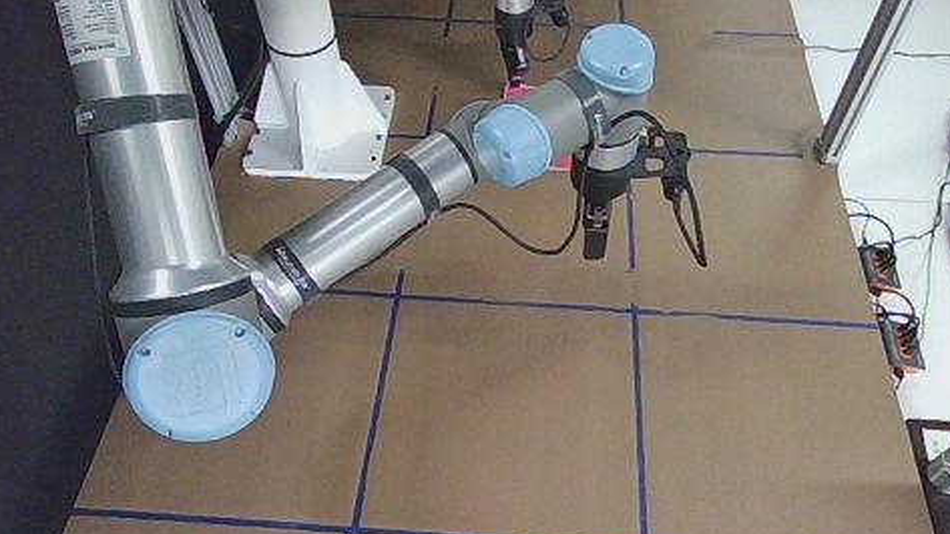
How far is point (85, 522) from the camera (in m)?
1.029
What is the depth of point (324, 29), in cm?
125.1
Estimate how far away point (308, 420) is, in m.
1.119
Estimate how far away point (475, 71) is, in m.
1.613
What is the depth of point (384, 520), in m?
1.030
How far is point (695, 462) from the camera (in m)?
1.082
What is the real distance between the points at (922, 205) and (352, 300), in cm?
116.7
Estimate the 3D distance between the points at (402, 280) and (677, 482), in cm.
55.8
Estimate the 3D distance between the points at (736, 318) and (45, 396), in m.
1.079
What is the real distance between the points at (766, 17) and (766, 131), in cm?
39.7
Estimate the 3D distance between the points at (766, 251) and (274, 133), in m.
0.958
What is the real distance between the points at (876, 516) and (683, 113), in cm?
87.4
